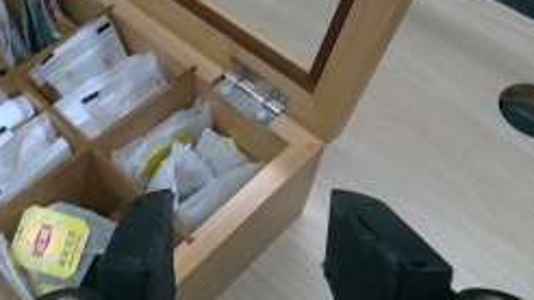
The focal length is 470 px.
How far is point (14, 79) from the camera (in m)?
0.250
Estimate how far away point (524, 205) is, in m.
0.289
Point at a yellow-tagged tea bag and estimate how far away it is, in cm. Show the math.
Location: (53, 233)
Opposite edges: (17, 231), (81, 254)
Size in the image = √((81 - 17)² + (254 - 231)²) = 68 px
Real size ≈ 3.1 cm
Depth = focal length · real size / size in the image = 470 · 3.1 / 68 = 21.4 cm
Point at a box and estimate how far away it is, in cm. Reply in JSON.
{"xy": [283, 103], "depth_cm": 23.3}
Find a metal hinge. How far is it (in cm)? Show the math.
Location: (252, 94)
Opposite edges: (224, 75), (279, 112)
Size in the image = √((279 - 224)² + (112 - 75)²) = 66 px
Real size ≈ 3.6 cm
Depth = focal length · real size / size in the image = 470 · 3.6 / 66 = 25.6 cm
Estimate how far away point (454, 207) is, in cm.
29.0
